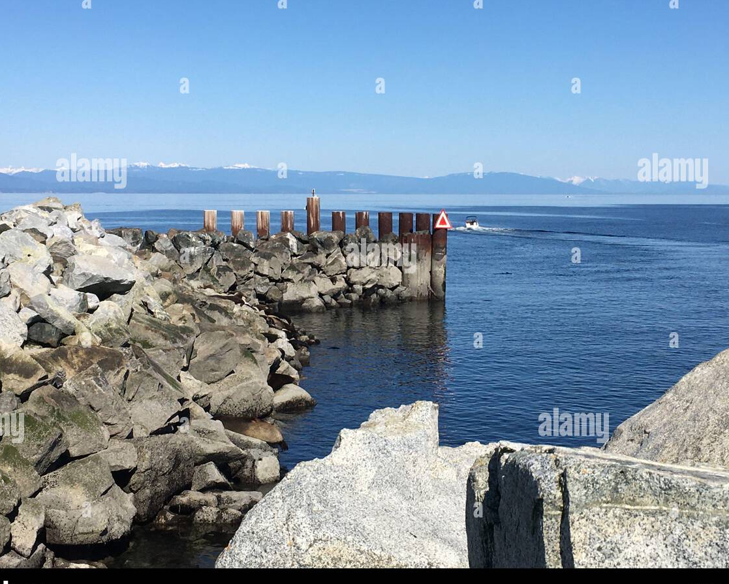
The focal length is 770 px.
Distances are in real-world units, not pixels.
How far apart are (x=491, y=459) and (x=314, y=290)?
46109 mm

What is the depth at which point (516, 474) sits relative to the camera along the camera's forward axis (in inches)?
275

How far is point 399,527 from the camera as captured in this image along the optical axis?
39.0 feet

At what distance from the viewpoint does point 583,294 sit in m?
62.0

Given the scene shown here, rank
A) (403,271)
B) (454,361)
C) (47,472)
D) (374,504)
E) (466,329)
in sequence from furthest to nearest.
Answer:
(403,271) > (466,329) > (454,361) > (47,472) > (374,504)

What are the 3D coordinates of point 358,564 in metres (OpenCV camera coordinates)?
(-0.08, 3.82, 10.84)

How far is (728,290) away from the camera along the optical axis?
209 feet

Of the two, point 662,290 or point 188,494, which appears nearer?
point 188,494

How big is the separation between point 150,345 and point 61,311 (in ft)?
12.0

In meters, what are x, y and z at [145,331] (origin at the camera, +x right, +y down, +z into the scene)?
(-6.87, 1.25, 24.41)

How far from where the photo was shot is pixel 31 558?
15347mm

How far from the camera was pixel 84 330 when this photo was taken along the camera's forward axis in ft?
69.5

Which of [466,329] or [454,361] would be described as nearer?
[454,361]

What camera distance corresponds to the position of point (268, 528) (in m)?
11.3

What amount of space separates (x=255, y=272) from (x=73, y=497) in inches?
1448

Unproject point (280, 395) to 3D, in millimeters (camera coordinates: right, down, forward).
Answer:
(-3231, 3961, 29809)

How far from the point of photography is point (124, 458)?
1833 cm

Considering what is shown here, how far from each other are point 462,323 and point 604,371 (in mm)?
14350

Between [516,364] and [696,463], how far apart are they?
94.8ft

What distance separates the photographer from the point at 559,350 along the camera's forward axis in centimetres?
4121

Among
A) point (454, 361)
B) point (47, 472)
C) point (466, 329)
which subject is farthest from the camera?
point (466, 329)

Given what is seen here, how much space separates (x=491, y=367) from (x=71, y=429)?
23957mm

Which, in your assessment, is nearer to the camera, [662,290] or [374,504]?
[374,504]
